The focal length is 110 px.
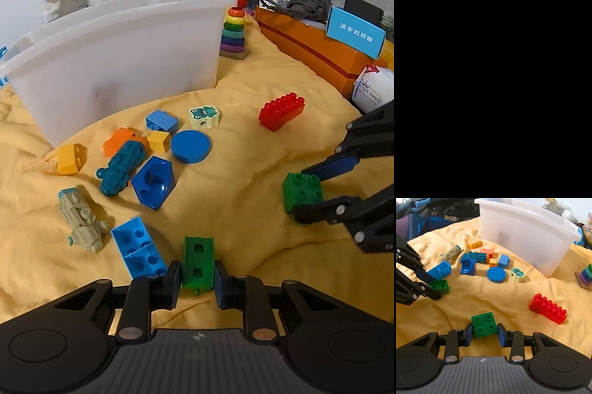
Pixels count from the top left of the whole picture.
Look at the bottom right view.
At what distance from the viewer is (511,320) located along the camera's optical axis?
172 mm

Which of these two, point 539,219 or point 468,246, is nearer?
point 539,219

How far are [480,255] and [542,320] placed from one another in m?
0.18

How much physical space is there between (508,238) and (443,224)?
0.66 m

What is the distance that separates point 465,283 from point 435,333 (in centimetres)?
13.3

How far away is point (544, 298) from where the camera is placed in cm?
17.4

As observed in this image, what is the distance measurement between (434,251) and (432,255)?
1.9 centimetres

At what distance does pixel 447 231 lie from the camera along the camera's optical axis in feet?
1.03

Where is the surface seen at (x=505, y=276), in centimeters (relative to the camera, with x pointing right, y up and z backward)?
(2.2, 3.7, -21.4)

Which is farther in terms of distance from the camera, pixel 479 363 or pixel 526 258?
pixel 526 258

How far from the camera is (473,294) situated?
0.19 metres

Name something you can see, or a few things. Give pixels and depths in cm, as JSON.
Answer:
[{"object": "green four-stud brick", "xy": [484, 324], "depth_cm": 12.5}, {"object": "green cart", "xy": [440, 286], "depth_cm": 17.3}]

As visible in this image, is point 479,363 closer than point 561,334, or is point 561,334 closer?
point 479,363

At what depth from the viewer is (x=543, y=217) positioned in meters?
0.15

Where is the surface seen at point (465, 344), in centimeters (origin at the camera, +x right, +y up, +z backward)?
(-2.3, -4.0, -8.7)

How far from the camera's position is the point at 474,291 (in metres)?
0.19

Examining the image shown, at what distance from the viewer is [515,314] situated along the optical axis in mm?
177

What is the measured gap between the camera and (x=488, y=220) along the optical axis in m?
0.23
